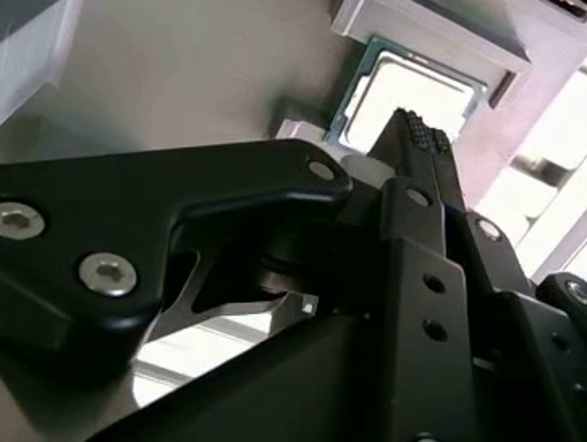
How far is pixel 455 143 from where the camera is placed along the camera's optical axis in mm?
204

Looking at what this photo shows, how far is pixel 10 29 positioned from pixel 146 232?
0.10m

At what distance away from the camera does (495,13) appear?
0.18 metres

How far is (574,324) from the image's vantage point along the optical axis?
10.7 cm

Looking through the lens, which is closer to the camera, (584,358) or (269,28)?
(584,358)

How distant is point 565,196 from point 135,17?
0.15 metres

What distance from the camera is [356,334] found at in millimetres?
88

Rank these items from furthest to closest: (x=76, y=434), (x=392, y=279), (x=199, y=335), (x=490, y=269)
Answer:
(x=199, y=335)
(x=490, y=269)
(x=392, y=279)
(x=76, y=434)

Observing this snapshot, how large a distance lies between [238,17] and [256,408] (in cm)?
14.1

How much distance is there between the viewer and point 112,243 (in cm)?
8.2

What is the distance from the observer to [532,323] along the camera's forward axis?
9.3cm

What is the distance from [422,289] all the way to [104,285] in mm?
43

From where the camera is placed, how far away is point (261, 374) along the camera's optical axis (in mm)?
76

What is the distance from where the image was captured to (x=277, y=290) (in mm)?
111

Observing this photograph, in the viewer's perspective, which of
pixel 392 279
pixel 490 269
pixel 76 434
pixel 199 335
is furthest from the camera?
pixel 199 335

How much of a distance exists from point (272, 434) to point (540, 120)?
16.7 cm

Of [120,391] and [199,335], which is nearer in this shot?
[120,391]

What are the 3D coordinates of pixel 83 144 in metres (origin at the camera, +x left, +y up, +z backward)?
(0.067, 0.025, -0.214)

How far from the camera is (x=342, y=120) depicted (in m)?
0.19

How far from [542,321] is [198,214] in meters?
0.05

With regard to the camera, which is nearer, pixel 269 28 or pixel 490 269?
pixel 490 269

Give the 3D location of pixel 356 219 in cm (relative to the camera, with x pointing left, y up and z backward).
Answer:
(-1.1, 0.0, -11.3)

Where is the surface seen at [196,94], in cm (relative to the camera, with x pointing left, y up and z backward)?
(3.0, 4.0, -20.3)
